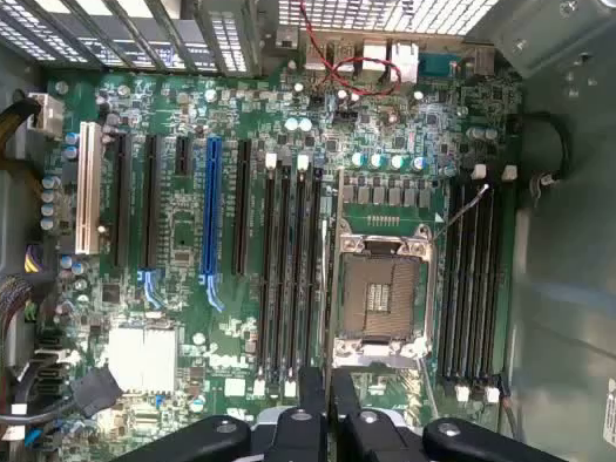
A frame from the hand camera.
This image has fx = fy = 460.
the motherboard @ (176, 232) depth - 30.7 centimetres
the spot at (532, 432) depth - 29.0 centimetres
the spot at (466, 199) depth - 31.6 centimetres
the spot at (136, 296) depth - 30.5 centimetres
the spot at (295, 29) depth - 27.7 centimetres
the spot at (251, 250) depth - 31.0 centimetres
